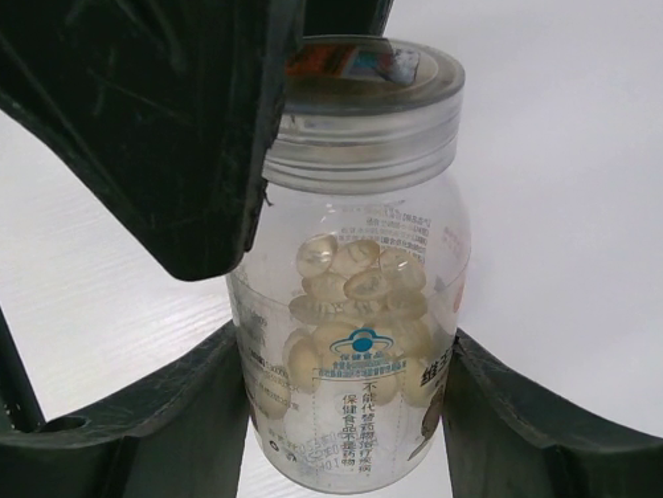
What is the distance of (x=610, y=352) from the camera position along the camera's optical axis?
0.386 meters

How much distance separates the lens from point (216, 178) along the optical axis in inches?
2.78

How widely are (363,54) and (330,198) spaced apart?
26mm

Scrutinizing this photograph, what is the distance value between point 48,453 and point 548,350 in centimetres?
38.5

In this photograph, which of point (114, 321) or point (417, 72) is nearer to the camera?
point (417, 72)

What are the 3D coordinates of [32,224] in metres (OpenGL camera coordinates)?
(-0.199, 0.016, -0.353)

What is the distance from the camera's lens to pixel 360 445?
0.356ft

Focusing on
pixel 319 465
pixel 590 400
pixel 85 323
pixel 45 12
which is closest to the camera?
pixel 45 12

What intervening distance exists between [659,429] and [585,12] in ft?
1.095

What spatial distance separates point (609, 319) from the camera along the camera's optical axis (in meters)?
0.387

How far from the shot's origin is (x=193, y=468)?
3.72 inches

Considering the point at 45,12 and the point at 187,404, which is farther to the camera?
the point at 187,404

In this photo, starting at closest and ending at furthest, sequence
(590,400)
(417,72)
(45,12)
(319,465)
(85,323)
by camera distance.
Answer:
(45,12) < (417,72) < (319,465) < (85,323) < (590,400)

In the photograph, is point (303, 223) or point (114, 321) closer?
point (303, 223)

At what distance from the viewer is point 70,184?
1.174 feet

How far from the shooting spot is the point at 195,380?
0.099m

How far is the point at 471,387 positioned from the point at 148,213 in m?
0.067

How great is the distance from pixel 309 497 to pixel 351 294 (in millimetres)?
315

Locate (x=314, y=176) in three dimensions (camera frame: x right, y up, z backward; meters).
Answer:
(-0.003, 0.011, -0.080)

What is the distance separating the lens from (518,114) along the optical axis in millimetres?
393

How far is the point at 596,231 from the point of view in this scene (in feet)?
1.286

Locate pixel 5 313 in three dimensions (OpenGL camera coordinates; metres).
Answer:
(-0.214, -0.042, -0.347)

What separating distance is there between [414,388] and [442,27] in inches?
13.95
